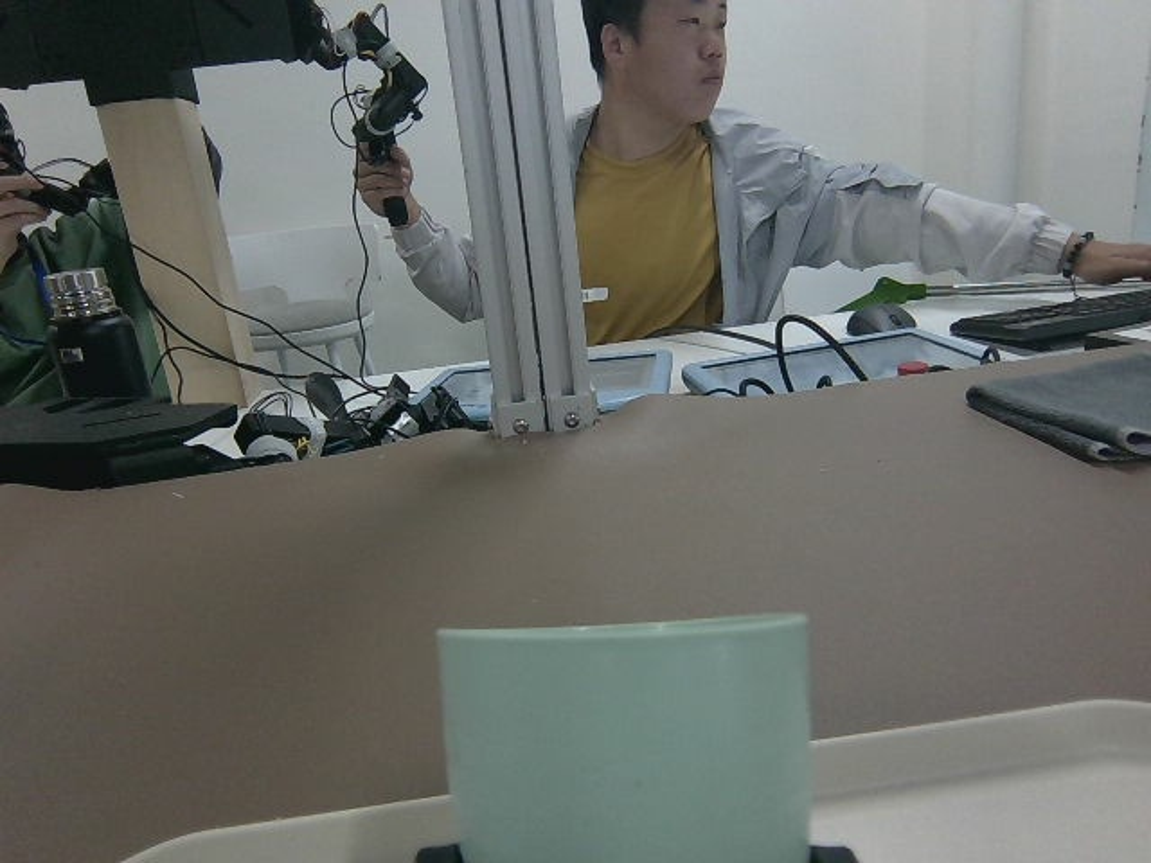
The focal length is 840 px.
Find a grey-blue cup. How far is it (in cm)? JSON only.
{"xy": [637, 741], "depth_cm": 11.9}
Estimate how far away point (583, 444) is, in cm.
51.5
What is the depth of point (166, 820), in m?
0.245
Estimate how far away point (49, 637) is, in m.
0.359
